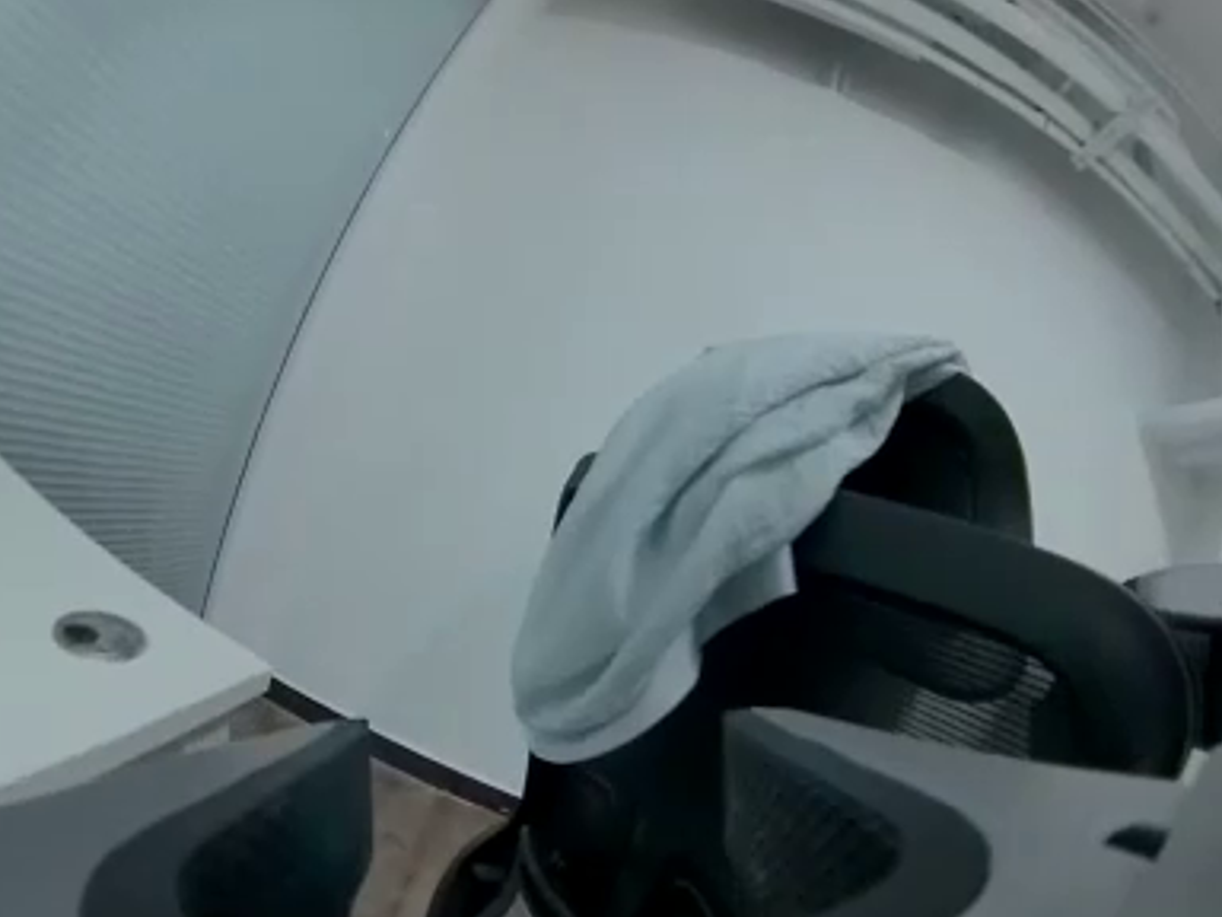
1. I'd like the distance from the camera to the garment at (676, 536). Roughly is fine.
about 0.20 metres
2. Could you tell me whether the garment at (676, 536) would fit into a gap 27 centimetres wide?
yes
